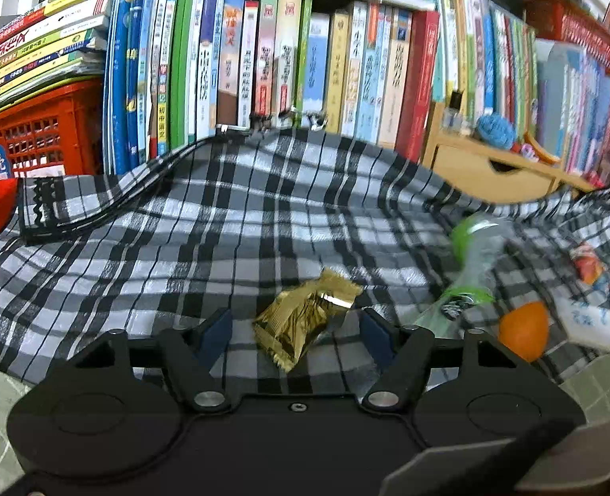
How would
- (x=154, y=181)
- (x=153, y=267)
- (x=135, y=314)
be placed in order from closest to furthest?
(x=135, y=314) → (x=153, y=267) → (x=154, y=181)

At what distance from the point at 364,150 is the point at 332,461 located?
10.99 inches

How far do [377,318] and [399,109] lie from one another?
0.866 ft

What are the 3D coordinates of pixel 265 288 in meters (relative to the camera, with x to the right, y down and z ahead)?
(-0.025, 0.026, 0.189)

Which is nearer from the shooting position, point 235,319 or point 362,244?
point 235,319

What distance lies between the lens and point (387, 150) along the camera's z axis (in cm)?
28.3

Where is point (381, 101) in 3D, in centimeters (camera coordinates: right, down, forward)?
(8.6, -16.3, 29.7)

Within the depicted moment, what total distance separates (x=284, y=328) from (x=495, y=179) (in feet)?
1.085

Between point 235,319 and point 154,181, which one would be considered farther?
point 154,181

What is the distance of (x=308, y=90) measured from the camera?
30.5 cm

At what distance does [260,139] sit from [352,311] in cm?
18.0

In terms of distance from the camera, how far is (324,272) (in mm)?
189

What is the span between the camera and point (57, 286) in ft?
0.518

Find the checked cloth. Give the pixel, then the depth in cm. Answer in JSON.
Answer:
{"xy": [220, 228], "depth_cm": 24.5}

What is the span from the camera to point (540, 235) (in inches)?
12.07

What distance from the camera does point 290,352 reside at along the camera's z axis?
0.474 feet

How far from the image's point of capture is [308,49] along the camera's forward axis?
0.276m

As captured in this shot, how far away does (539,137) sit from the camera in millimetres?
345
